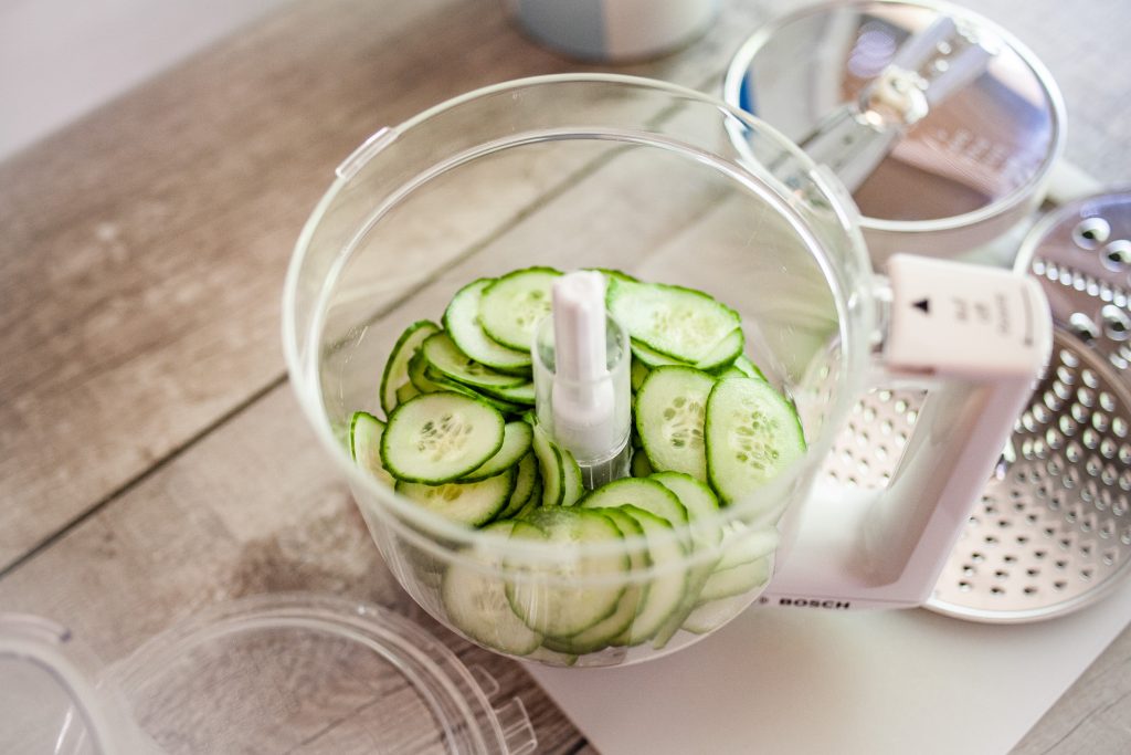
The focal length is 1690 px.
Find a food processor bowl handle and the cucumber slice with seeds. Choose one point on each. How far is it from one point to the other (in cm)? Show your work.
Food processor bowl handle: pixel (943, 441), depth ≈ 47.2 cm
Cucumber slice with seeds: pixel (485, 601), depth ≈ 48.8 cm
Offset across the image ≈ 13.7 cm
Depth offset = 48.8 − 47.2 = 1.6 cm
Straight-line distance = √(offset across the image² + depth offset²) = √(13.7² + 1.6²) = 13.8 cm
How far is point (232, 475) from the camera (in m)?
0.61
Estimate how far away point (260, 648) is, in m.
0.56
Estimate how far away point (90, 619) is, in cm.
57.6
